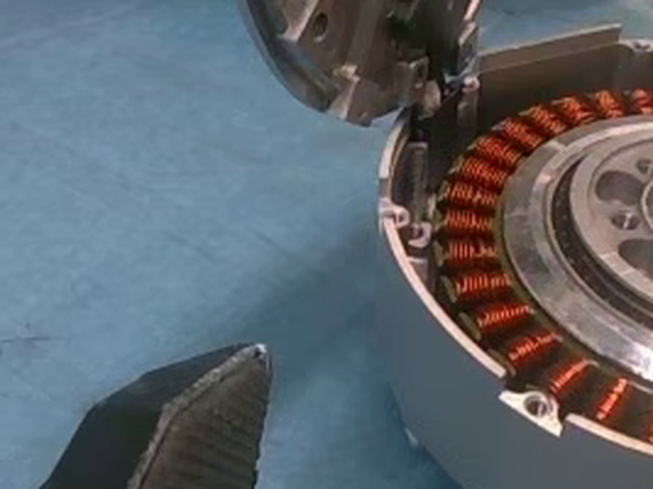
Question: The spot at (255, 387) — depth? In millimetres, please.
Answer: 105

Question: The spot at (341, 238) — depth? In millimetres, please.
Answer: 173

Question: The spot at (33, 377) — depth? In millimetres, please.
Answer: 147

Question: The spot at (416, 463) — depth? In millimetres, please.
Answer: 132

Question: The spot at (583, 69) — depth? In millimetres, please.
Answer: 159

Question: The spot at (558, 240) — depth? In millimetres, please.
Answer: 128

